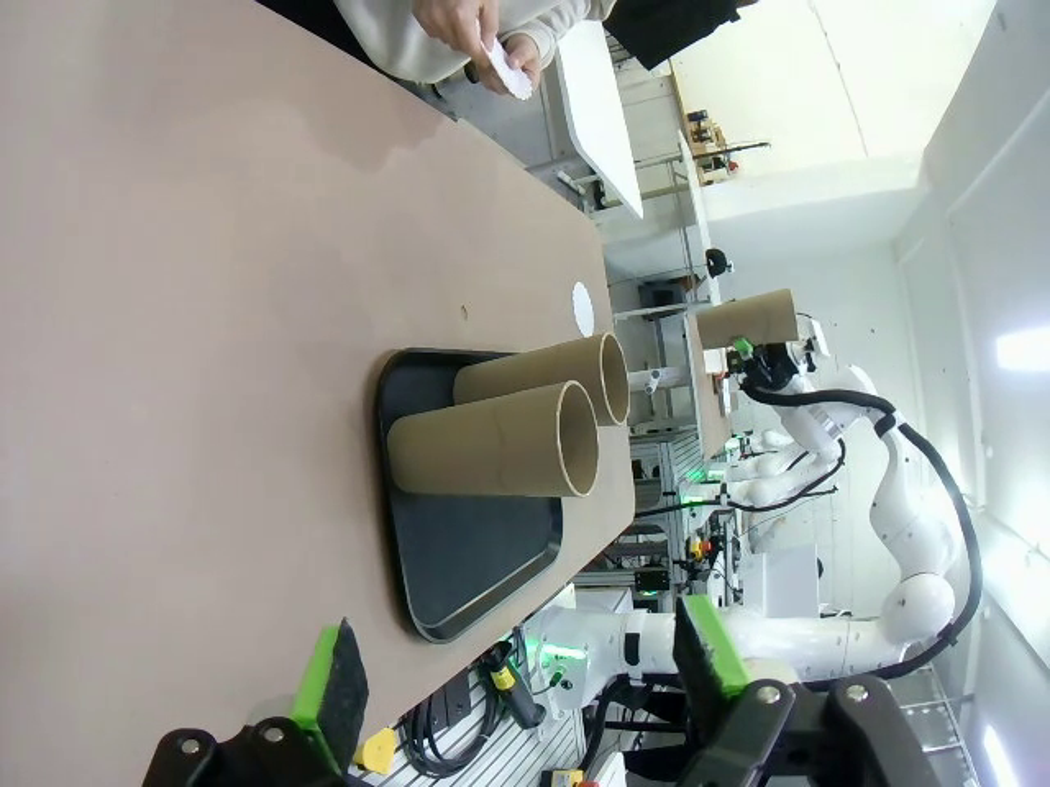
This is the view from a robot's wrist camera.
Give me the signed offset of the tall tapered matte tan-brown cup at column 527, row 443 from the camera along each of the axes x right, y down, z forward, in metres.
[0.001, 0.030, 0.410]
